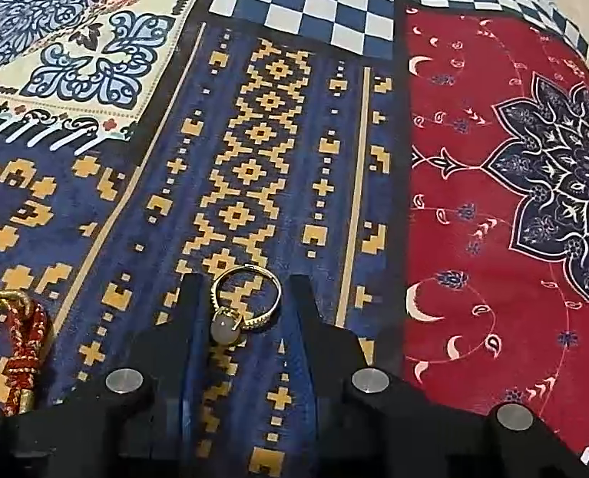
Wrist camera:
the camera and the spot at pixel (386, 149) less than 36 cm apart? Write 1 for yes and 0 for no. 1
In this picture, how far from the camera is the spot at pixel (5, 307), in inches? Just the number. 4.3
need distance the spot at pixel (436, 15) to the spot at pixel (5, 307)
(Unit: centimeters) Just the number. 22.5
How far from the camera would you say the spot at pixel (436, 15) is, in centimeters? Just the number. 21.4
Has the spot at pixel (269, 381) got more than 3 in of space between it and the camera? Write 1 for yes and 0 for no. 1
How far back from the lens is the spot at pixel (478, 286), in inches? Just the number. 5.2
